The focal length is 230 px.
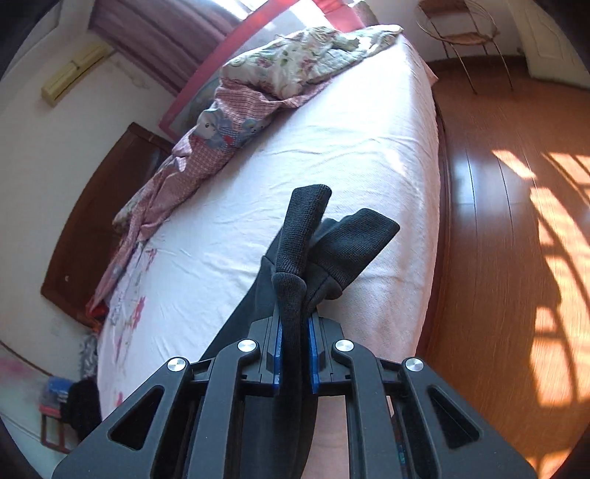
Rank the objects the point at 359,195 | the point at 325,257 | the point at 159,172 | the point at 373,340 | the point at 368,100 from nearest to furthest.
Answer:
the point at 325,257 → the point at 373,340 → the point at 359,195 → the point at 368,100 → the point at 159,172

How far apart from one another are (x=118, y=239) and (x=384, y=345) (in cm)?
203.6

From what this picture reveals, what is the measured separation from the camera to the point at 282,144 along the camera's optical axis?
0.393 m

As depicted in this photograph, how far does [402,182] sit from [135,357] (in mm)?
615

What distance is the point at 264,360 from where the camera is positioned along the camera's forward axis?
0.074 meters

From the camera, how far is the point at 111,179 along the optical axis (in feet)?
4.665

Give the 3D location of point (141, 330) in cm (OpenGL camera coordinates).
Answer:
(-37.0, -20.4, -42.9)

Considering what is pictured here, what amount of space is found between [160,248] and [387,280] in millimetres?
676

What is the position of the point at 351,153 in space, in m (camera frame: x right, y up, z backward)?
(0.072, 0.116, -0.265)

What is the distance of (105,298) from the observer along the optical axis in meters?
1.026

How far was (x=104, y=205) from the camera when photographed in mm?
1387

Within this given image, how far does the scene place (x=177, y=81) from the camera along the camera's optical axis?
161.9cm

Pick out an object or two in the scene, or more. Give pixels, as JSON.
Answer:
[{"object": "wire chair", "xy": [465, 37]}]

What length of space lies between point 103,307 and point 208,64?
1.584 m

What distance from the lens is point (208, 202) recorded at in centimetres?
49.9

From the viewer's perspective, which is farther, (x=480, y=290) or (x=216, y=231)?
(x=480, y=290)

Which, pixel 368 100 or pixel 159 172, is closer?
pixel 368 100

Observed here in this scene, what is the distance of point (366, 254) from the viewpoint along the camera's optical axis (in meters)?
0.118
